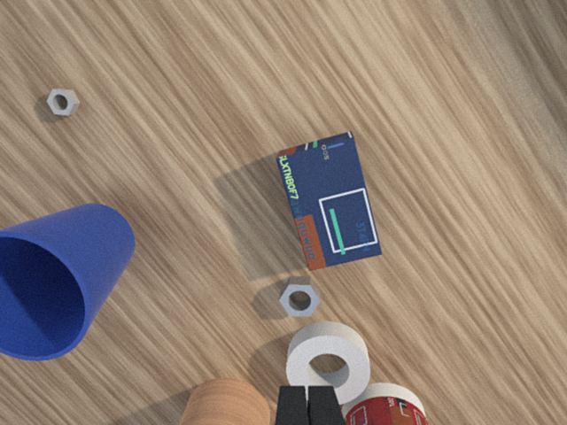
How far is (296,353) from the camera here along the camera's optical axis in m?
0.319

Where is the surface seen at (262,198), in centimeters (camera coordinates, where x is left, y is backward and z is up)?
(1.5, -30.4, 1.0)

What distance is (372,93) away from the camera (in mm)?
276

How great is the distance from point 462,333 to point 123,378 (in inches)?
10.82

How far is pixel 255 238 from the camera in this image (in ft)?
1.029

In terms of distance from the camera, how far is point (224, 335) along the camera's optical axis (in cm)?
34.2

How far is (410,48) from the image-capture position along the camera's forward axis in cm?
26.6

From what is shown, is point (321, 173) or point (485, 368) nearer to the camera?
point (321, 173)

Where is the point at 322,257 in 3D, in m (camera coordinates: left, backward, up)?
(-0.025, -0.284, -0.029)

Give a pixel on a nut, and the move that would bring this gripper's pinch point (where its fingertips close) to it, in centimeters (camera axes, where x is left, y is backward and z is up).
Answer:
(296,305), offset (-0.1, -15.3, 0.4)

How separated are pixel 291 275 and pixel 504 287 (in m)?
0.153

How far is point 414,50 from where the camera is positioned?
26.6 centimetres

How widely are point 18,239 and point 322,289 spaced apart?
0.676ft

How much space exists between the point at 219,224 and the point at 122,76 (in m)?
0.118

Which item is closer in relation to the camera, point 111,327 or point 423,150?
point 423,150

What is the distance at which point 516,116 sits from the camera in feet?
0.896

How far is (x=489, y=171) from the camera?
0.935 ft

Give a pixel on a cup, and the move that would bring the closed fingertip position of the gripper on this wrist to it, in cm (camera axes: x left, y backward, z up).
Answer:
[49,286], offset (17.0, -13.0, 2.2)

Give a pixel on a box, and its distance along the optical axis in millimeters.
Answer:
(329, 201), 272 millimeters

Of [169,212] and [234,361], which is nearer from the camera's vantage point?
[169,212]
